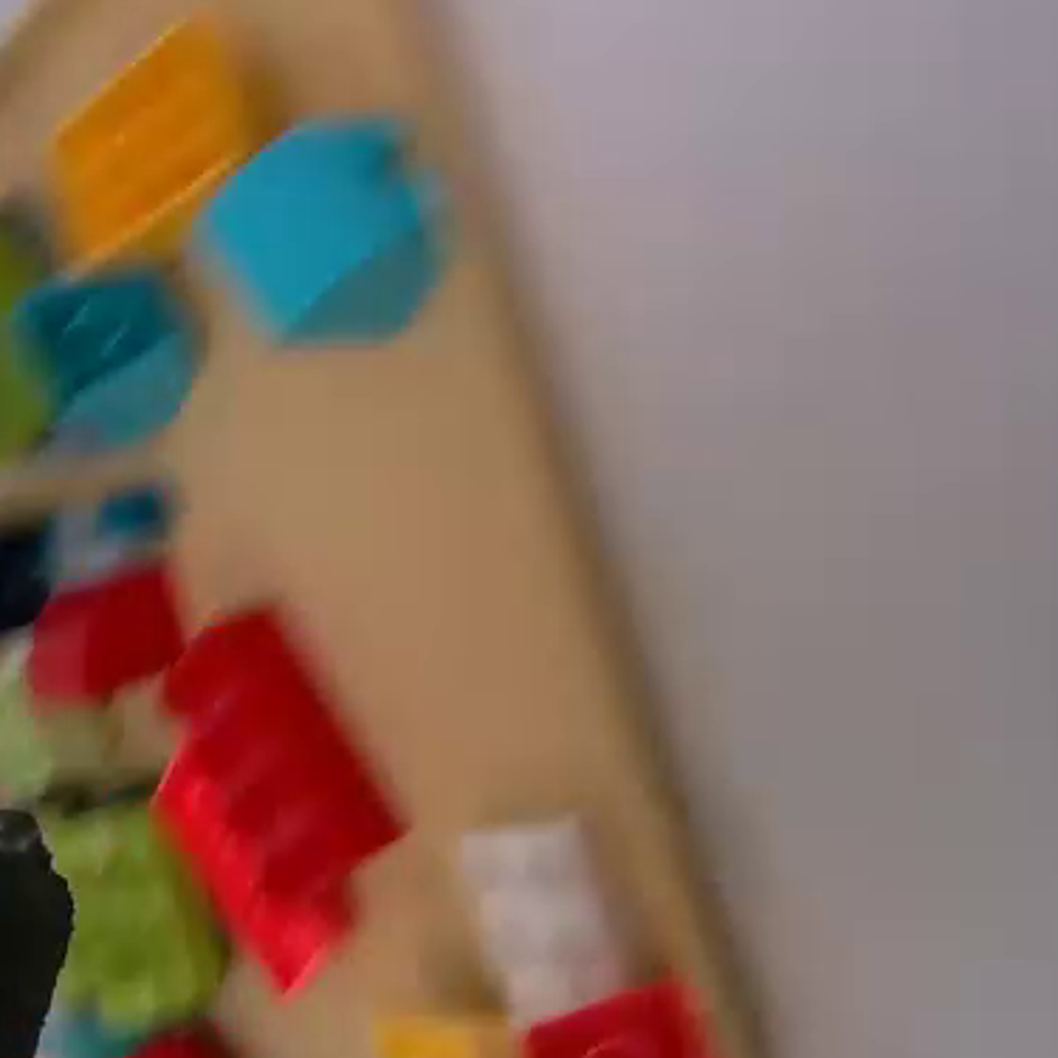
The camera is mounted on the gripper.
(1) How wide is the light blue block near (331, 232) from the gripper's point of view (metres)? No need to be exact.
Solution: 0.04 metres
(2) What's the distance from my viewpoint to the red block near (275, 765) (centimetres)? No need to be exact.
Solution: 25 centimetres
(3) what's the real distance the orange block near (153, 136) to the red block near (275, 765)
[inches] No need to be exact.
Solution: 5 inches
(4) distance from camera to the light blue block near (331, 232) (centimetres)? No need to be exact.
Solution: 20 centimetres
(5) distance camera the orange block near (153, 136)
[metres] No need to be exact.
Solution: 0.23 metres
